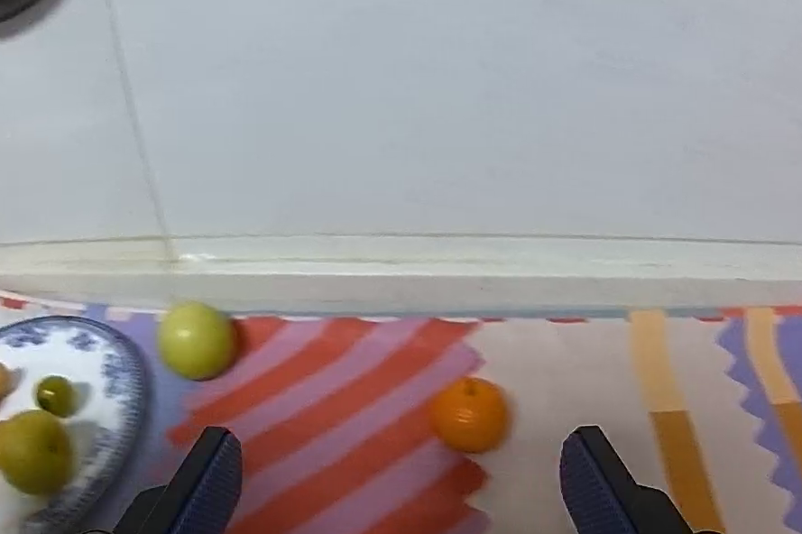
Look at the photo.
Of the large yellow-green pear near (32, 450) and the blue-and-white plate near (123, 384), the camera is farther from the blue-and-white plate.
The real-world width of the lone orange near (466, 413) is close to 4.1 centimeters.
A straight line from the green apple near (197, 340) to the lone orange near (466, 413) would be 16.4 centimeters long.
